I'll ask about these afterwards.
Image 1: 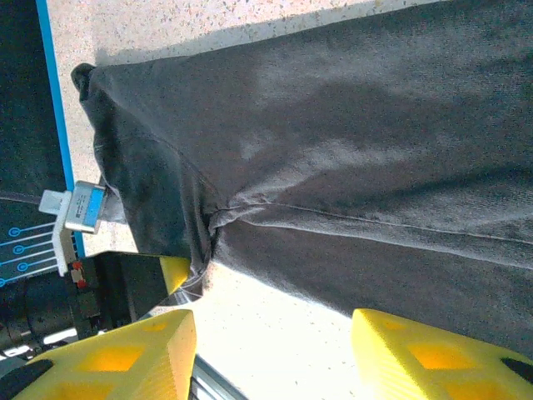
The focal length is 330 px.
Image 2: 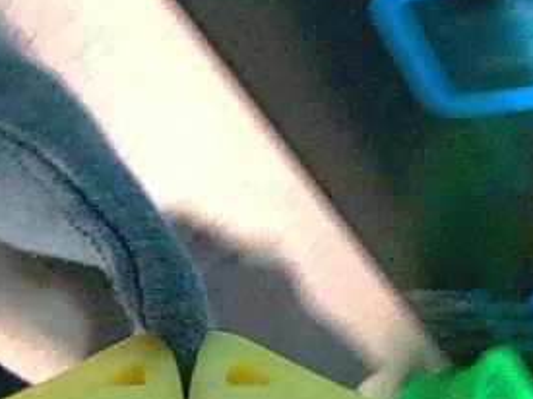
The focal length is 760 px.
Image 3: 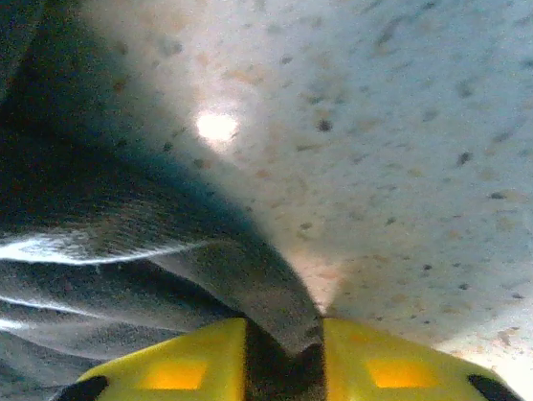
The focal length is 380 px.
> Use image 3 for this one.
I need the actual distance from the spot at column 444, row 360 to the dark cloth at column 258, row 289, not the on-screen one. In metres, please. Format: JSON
{"answer_m": 0.038}
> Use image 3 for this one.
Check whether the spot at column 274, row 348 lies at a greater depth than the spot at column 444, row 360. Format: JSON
{"answer": true}
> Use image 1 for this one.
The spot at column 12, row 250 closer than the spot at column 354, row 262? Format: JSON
{"answer": false}
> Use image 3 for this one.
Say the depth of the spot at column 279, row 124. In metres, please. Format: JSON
{"answer_m": 0.061}
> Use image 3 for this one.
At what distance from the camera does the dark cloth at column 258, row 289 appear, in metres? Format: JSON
{"answer_m": 0.082}
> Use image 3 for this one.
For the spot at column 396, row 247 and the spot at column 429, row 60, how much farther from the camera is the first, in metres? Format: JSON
{"answer_m": 0.022}
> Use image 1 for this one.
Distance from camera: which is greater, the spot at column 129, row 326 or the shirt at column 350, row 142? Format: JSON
{"answer": "shirt at column 350, row 142"}
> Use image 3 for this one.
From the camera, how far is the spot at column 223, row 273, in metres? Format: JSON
{"answer_m": 0.080}
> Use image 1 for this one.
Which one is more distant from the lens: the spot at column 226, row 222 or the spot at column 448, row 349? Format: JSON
{"answer": "spot at column 226, row 222"}
